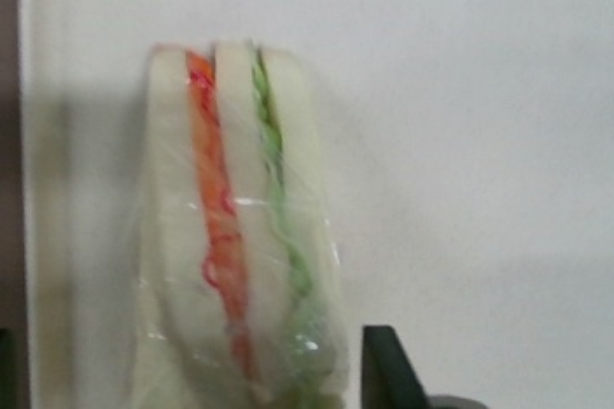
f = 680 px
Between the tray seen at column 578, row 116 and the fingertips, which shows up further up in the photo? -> the tray seen at column 578, row 116
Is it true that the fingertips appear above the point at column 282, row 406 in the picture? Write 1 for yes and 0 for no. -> 1
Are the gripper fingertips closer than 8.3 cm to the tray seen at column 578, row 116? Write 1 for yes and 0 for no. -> 0
